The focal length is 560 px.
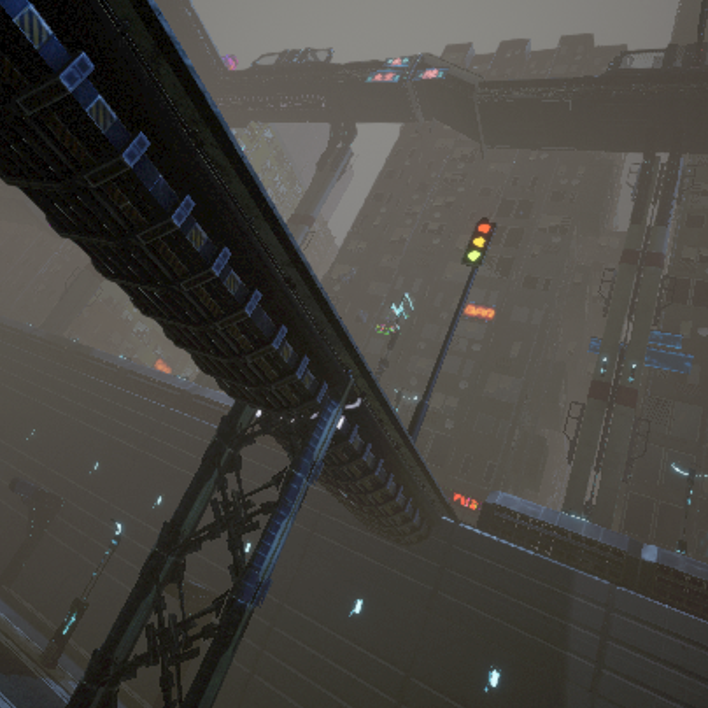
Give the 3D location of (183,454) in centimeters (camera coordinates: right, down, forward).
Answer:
(-968, 544, 3164)

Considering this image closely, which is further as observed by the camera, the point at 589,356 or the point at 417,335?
the point at 589,356

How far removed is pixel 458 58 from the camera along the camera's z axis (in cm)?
5845

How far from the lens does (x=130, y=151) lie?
7.55 m

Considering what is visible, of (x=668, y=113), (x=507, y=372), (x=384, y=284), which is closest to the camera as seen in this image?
(x=668, y=113)

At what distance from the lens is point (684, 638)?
21958 mm

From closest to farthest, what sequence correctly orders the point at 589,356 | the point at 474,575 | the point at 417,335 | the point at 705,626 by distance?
the point at 705,626 < the point at 474,575 < the point at 417,335 < the point at 589,356

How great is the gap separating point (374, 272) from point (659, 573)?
31241 millimetres

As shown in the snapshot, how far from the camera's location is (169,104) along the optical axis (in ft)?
25.9

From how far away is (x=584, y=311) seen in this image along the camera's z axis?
1862 inches

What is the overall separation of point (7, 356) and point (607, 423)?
4071 centimetres

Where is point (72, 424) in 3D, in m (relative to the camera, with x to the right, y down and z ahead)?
(-18.07, 4.38, 35.25)

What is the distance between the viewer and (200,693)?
12.7 meters

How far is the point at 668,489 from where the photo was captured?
1304 inches

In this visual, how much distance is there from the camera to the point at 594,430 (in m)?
30.3

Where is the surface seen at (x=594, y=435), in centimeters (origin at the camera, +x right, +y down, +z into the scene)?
(1188, 379, 3023)

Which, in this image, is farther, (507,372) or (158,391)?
(507,372)

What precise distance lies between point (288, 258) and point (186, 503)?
7.47 meters

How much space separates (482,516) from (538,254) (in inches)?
1001

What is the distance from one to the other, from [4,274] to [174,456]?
168 ft

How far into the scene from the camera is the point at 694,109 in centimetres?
3247

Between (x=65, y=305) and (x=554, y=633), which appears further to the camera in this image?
(x=65, y=305)

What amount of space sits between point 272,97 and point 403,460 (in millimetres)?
39222
